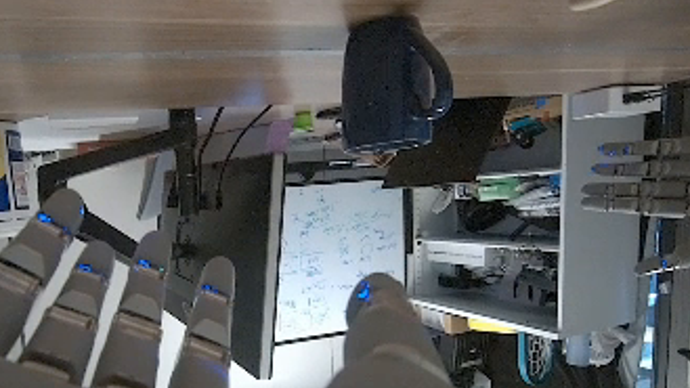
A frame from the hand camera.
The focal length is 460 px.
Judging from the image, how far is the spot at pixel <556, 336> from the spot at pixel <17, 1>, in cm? About 238.4 centimetres apart.
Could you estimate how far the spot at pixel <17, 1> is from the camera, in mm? The camera is 297 millimetres from the spot at pixel <17, 1>.
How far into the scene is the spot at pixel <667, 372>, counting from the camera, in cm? About 239.9 centimetres from the camera.
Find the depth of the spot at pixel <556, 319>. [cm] About 240.1 centimetres.
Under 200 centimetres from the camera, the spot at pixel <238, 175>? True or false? true
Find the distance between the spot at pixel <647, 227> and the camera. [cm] Maybe 249.0 centimetres.
